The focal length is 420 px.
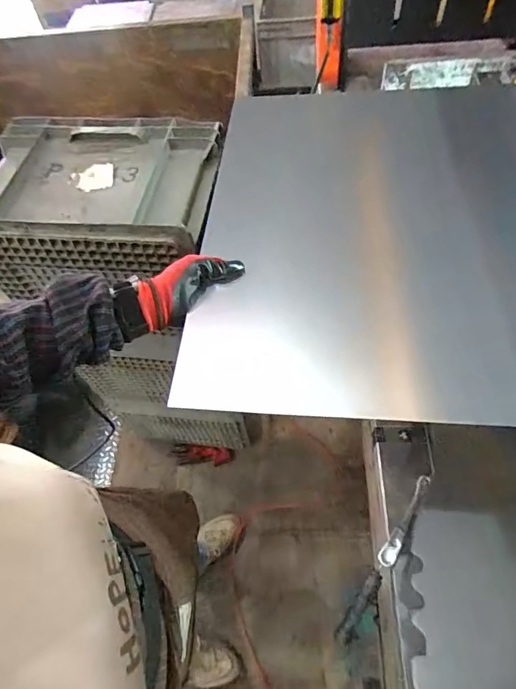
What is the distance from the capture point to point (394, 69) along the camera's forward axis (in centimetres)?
116.3

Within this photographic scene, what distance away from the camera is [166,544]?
1.570 feet

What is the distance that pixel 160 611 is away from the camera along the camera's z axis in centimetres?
39.5

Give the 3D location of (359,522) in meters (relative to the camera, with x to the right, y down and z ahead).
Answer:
(0.299, 0.523, 1.240)

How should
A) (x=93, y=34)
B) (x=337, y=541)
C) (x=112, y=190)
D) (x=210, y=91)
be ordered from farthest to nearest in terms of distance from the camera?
(x=210, y=91) → (x=93, y=34) → (x=337, y=541) → (x=112, y=190)

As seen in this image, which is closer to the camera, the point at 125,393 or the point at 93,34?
the point at 125,393

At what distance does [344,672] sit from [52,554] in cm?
115.2

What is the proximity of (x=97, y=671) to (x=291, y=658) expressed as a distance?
3.715 ft

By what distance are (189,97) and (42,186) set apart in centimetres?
153.5

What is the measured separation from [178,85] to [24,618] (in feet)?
6.991

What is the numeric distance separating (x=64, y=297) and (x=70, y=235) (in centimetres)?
20.0

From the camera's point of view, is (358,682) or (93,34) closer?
(358,682)

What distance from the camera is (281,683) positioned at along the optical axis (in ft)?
3.633

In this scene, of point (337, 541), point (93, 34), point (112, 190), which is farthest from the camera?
point (93, 34)

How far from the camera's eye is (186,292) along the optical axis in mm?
500

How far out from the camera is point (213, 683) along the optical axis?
1.057 meters

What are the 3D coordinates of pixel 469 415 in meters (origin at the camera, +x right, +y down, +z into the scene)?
(0.370, 0.123, 0.737)

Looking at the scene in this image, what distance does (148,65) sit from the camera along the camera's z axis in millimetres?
1824

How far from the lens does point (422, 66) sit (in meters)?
1.150

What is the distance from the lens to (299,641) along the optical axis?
3.812ft

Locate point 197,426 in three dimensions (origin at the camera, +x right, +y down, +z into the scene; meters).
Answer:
(-0.176, 0.240, 1.238)

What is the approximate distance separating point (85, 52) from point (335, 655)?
7.488 feet

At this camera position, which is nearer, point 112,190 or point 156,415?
point 112,190
